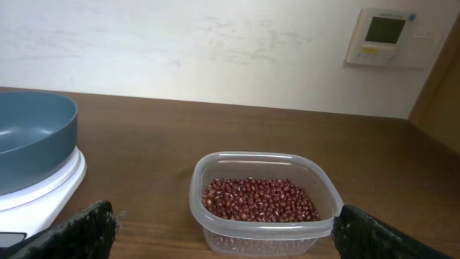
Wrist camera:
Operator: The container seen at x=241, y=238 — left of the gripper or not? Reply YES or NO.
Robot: NO
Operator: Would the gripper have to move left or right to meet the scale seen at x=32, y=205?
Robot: left
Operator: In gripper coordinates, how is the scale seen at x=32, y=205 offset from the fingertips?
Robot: left: 0.222 m, down: 0.116 m and forward: 0.129 m
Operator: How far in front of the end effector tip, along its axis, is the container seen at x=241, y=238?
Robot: 0.094 m
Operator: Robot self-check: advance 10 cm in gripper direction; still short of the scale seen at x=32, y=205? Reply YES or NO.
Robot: YES
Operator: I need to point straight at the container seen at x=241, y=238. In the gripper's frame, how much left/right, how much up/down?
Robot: right: 0.013 m and down: 0.124 m
